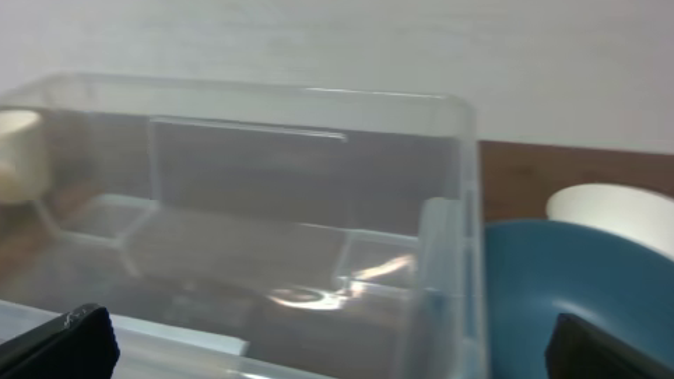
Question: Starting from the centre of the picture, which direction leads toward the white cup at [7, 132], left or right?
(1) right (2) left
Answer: 2

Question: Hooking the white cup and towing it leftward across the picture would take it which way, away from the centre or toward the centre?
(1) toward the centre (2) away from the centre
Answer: 2

